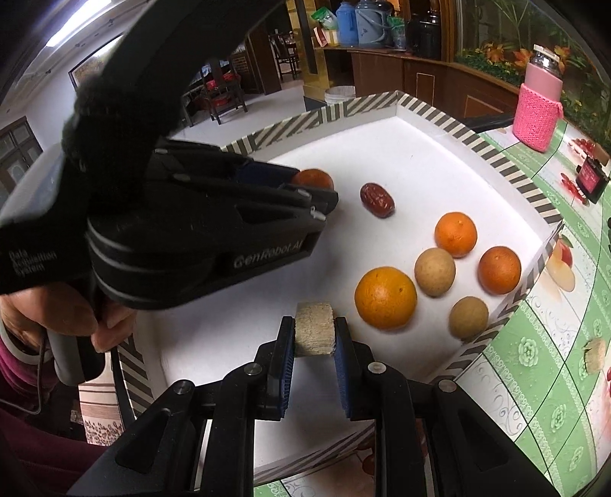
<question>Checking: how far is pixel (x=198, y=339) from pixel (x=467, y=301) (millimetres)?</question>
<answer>Approximately 166 mm.</answer>
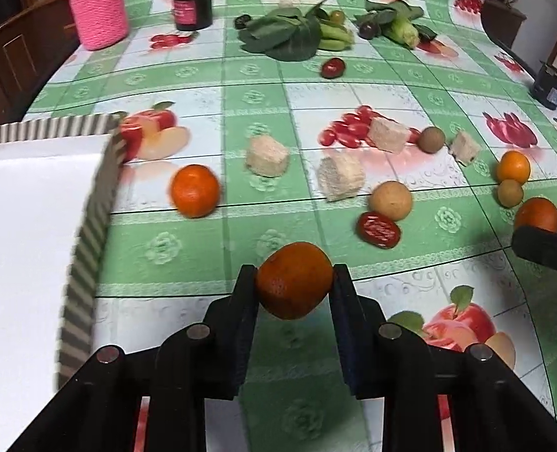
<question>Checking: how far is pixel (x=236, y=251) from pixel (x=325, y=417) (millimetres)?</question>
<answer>Approximately 106 mm.</answer>
